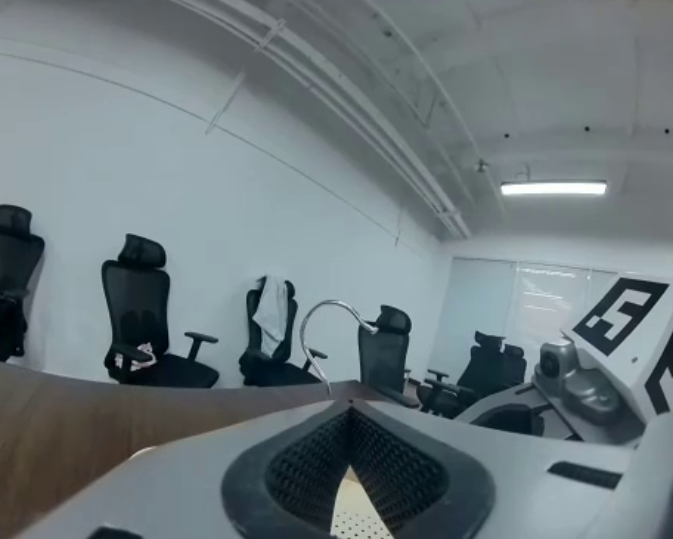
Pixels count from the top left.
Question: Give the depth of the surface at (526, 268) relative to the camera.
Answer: 269 centimetres

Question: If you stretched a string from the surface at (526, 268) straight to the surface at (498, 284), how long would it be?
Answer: 49 centimetres

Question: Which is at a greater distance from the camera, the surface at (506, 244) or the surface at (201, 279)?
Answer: the surface at (506, 244)

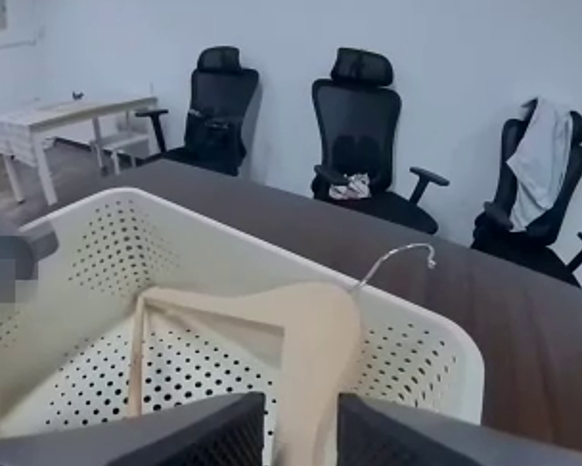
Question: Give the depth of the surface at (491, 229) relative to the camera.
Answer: 122 centimetres

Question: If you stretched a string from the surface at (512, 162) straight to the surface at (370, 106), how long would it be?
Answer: 78 centimetres

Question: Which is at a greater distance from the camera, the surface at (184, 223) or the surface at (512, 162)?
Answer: the surface at (512, 162)

